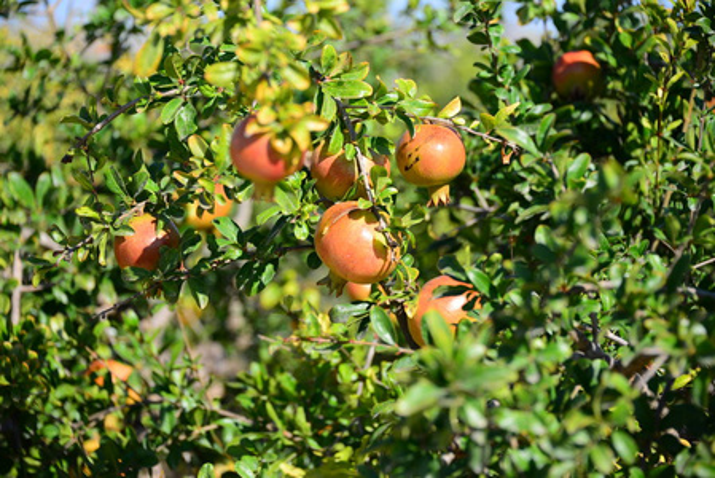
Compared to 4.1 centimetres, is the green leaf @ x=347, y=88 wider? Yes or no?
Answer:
No.
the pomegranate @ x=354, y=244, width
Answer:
9.2 centimetres.
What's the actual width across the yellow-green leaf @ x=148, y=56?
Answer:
2.1 centimetres.
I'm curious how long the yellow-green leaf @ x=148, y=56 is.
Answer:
4.2 centimetres.
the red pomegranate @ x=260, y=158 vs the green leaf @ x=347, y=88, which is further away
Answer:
The green leaf.
